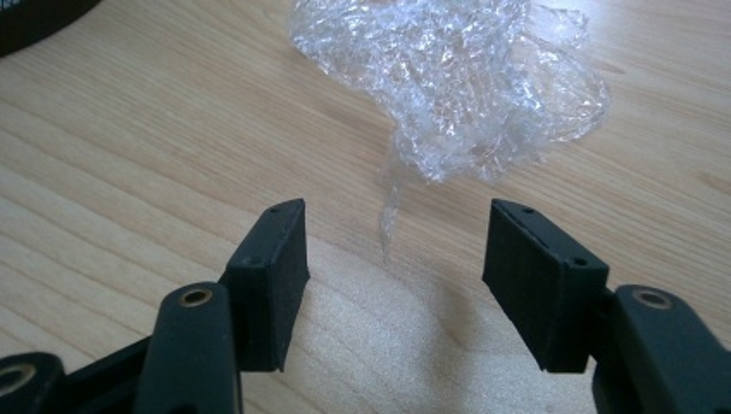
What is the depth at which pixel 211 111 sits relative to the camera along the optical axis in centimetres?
14.6

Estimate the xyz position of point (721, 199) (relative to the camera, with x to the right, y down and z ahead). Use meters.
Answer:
(0.137, -0.003, 0.143)

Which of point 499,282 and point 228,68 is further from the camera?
point 228,68

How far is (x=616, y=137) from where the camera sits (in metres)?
0.156

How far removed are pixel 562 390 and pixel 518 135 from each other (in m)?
0.076

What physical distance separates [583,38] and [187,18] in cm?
18.3

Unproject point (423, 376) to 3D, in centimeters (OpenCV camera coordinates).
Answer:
(1.6, 4.7, 10.3)

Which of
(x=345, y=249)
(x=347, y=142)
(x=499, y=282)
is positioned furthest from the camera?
(x=347, y=142)

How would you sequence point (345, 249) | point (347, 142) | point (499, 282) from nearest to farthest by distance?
1. point (499, 282)
2. point (345, 249)
3. point (347, 142)

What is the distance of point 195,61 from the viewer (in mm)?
160

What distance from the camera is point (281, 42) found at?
171 mm

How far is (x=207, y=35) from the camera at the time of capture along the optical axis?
0.556ft

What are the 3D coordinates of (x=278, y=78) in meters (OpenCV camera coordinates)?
(-0.037, -0.054, 0.158)

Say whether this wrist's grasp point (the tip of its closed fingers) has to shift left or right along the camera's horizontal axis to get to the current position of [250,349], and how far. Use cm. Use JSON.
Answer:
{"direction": "left", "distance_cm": 3.1}

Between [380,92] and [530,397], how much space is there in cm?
10.6

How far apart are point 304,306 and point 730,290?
0.140 meters

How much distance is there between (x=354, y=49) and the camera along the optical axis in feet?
0.455

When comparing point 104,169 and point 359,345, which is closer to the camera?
point 359,345

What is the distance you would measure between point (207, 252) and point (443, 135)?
8.6 cm

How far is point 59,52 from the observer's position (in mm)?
157

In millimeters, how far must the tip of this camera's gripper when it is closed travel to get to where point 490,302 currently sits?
38

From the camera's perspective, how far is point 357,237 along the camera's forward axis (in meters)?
0.123

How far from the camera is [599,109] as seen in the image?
0.151 metres

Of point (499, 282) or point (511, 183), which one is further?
point (511, 183)

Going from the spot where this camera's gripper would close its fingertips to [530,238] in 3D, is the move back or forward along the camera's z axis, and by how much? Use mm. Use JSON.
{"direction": "back", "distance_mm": 35}

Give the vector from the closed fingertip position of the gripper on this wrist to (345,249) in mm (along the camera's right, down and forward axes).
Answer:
(-15, 7, 9)
